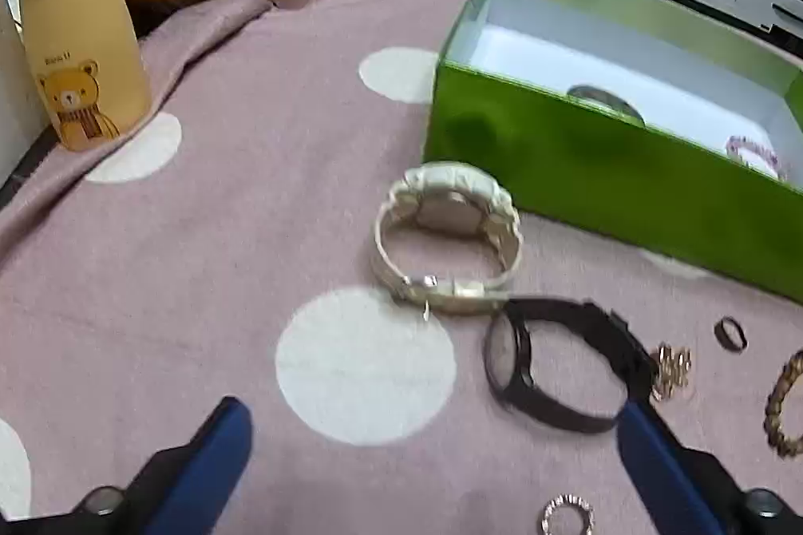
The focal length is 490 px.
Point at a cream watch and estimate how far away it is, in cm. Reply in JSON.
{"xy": [456, 200], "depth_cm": 21.1}
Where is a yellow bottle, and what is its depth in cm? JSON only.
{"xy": [75, 23], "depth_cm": 18.4}
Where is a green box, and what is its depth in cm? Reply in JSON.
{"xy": [585, 164], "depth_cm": 21.9}
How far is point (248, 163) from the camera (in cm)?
24.9
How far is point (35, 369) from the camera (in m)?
0.163
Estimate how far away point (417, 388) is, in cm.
19.1
